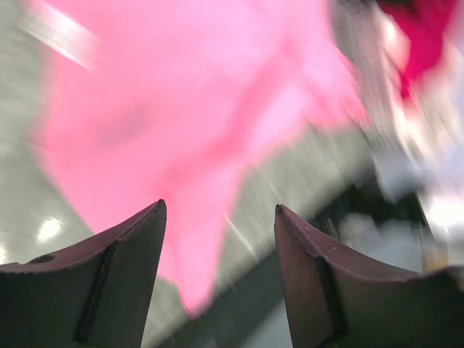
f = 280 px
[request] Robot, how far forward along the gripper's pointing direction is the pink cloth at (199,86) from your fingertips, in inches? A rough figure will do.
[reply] 9
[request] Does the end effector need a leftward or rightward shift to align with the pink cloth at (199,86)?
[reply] left
